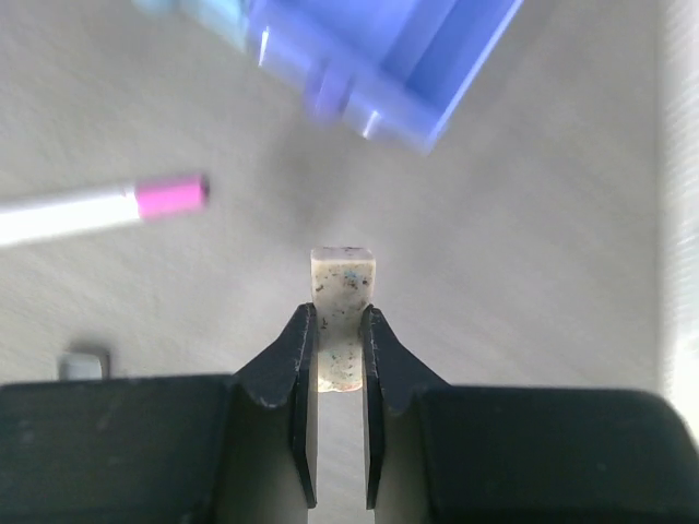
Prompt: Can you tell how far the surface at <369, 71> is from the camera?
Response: That's 13.7 centimeters.

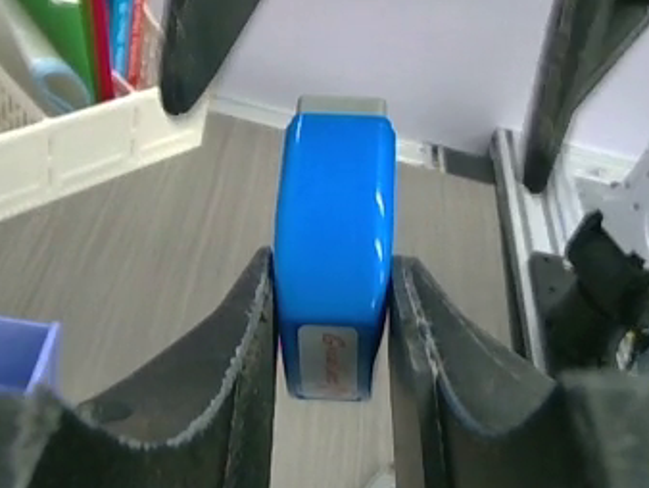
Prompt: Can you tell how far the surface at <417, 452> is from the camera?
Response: That's 9.3 centimeters.

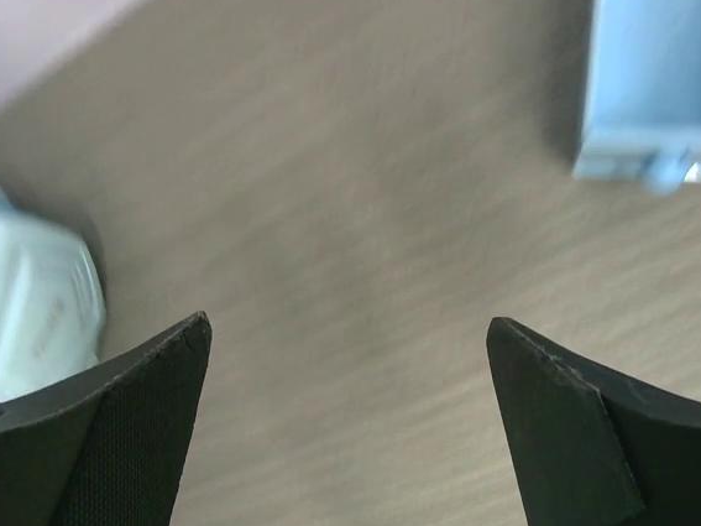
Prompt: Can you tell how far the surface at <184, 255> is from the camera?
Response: That's 33.4 centimeters.

